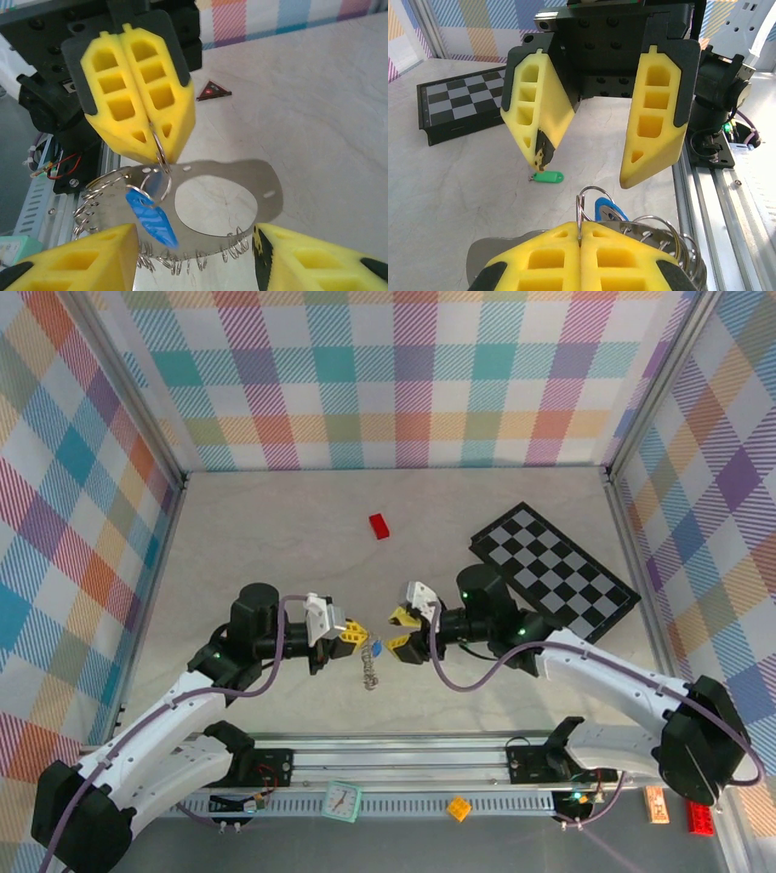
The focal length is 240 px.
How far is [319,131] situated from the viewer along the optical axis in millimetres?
376

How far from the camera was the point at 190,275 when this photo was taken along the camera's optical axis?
0.266 metres

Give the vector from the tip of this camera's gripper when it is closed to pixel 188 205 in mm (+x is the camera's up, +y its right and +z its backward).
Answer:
(-45, -5, -231)

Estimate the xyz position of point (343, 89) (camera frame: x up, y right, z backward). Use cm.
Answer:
(10.4, 28.0, -43.3)

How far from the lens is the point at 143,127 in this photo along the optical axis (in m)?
0.105

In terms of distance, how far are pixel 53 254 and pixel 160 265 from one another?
9.32 inches

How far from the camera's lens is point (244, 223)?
0.296 m

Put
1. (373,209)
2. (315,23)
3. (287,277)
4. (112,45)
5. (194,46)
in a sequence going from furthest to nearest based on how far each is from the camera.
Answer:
(315,23), (373,209), (194,46), (112,45), (287,277)

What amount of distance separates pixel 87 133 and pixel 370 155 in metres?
0.426

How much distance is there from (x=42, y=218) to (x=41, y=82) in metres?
0.193

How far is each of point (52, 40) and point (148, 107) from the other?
0.220ft

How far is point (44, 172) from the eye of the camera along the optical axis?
397 millimetres

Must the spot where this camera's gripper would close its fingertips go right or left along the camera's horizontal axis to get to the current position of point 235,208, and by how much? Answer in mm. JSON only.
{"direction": "right", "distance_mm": 57}

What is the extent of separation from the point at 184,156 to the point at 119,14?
0.922 ft

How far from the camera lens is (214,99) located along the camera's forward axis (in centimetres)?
46.3

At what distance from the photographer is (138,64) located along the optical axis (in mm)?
107

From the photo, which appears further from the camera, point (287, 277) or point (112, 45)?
point (112, 45)

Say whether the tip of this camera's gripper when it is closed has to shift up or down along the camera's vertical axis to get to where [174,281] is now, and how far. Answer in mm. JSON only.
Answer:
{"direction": "down", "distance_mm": 116}

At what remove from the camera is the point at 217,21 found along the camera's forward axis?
2.017 ft

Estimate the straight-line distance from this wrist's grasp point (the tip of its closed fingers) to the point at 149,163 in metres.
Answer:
0.039

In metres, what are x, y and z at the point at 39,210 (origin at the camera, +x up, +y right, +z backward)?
(-0.095, -0.225, -0.351)

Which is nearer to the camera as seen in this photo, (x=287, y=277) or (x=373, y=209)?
(x=287, y=277)

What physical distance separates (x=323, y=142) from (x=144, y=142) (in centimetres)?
33.8

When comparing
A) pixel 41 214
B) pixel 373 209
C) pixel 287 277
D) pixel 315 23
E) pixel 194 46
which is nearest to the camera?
pixel 287 277

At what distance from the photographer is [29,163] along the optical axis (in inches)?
16.37

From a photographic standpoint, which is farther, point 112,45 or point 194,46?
point 194,46

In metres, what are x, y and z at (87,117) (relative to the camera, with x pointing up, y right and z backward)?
(0.012, -0.046, -0.104)
